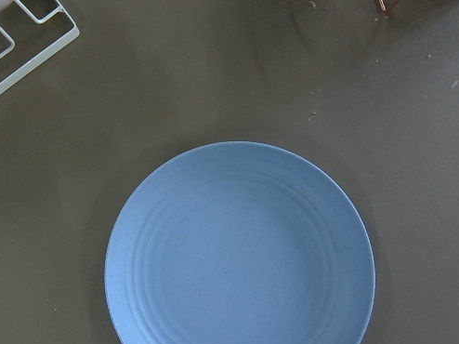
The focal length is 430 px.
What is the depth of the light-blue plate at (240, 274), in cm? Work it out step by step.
Physical size ≈ 22.7 cm
Opposite edges: (105, 277), (373, 277)
Apparent size = 373 - 105 = 268 px
Depth = focal length · physical size / apparent size = 430 · 22.7 / 268 = 36.4 cm
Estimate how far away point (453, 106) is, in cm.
39.7
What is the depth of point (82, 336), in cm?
38.8
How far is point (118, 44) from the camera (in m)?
0.417
